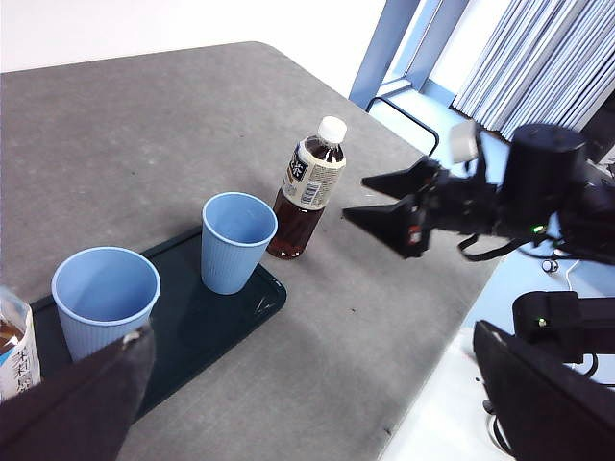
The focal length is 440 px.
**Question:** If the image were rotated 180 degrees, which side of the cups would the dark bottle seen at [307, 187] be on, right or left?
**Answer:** left

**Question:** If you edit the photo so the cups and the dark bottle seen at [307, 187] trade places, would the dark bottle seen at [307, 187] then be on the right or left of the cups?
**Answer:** left

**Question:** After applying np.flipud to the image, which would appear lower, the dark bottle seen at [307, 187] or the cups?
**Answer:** the dark bottle

